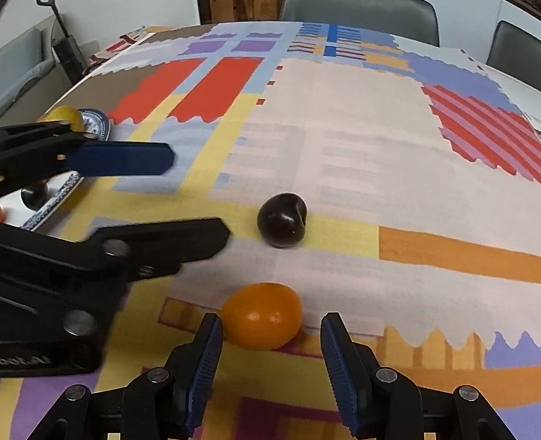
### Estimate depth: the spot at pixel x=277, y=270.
158 mm.

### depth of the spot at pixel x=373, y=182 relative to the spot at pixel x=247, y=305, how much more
80 mm.

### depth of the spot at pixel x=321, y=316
140 mm.

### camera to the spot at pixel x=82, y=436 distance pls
43 mm.

